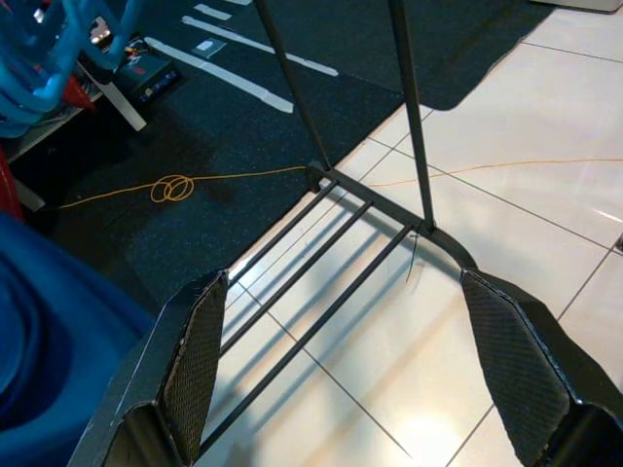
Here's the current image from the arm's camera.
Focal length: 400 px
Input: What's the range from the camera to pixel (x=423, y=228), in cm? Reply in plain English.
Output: In camera coordinates, pixel (x=423, y=228) has a depth of 74.5 centimetres.
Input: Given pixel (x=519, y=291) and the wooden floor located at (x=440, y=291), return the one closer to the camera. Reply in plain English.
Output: I'd need a view that shows the wooden floor, and this one doesn't.
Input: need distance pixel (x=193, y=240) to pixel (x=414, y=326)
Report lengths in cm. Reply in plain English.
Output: The distance separating pixel (x=193, y=240) and pixel (x=414, y=326) is roughly 65.0 centimetres.
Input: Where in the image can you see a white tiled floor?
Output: (x=506, y=253)
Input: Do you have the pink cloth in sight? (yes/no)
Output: no
